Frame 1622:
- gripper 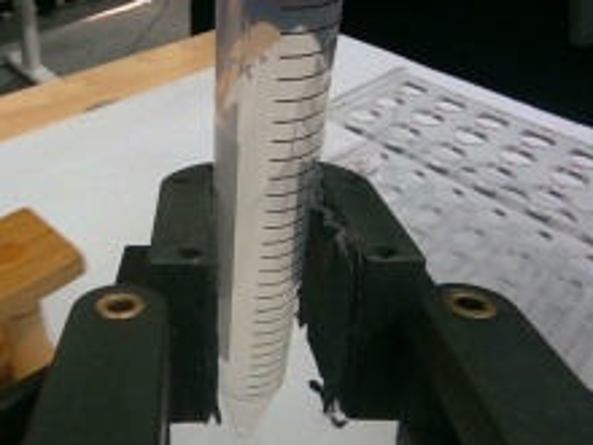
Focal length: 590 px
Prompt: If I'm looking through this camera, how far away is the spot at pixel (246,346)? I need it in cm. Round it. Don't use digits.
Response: ten centimetres

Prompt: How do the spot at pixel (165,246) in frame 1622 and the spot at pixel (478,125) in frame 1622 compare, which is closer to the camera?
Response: the spot at pixel (165,246) in frame 1622

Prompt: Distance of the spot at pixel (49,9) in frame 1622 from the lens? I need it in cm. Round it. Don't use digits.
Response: two hundred eleven centimetres

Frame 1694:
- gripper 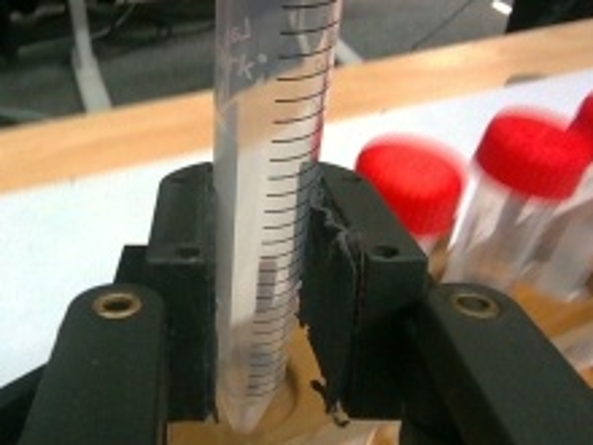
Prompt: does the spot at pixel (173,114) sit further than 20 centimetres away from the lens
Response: yes

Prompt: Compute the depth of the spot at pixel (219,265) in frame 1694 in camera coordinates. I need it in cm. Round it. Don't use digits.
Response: nine centimetres

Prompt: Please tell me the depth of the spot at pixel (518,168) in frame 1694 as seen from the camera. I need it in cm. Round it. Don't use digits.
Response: thirteen centimetres

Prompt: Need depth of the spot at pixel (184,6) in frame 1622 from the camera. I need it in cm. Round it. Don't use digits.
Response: two hundred thirty-one centimetres

